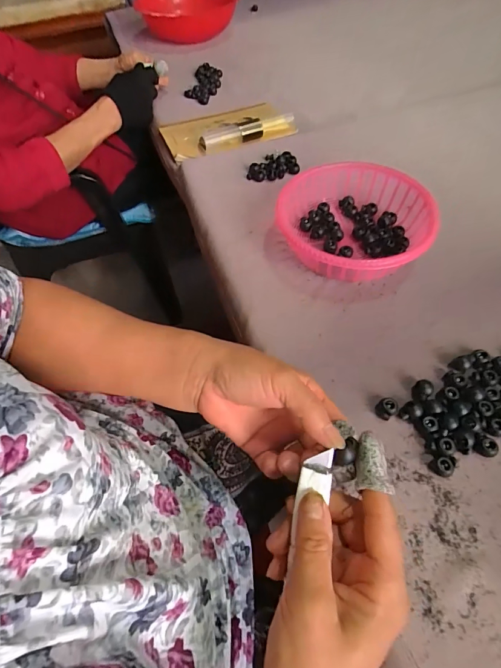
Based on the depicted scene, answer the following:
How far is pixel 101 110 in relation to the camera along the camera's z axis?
0.628 meters

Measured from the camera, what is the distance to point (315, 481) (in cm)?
22.8

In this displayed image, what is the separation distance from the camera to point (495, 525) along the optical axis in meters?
0.264

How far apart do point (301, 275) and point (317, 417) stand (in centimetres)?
21.2

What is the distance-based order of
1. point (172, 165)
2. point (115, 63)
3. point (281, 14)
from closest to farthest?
1. point (172, 165)
2. point (115, 63)
3. point (281, 14)

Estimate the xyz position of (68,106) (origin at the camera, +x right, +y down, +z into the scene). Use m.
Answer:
(-0.357, -0.447, 0.706)

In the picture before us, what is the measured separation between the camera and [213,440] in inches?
15.35

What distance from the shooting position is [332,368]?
34.0cm

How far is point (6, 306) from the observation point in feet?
0.953

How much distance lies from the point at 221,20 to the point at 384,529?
104.8 centimetres

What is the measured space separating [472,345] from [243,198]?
0.334 metres

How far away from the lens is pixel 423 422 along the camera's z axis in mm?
298

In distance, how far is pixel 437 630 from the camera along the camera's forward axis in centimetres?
23.4

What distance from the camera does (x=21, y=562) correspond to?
150 mm

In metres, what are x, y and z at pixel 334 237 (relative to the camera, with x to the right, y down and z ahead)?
(0.098, -0.113, 0.420)

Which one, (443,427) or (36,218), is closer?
(443,427)

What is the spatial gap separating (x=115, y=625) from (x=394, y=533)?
0.159m

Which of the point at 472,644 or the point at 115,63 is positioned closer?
the point at 472,644

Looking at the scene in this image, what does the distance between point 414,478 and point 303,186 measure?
1.105 feet

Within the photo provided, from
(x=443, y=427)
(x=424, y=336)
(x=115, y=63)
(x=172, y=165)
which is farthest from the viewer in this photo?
(x=115, y=63)

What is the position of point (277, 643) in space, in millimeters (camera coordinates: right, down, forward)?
(14, 160, 186)

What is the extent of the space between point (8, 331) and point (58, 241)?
1.909ft

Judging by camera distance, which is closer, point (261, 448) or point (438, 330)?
point (261, 448)
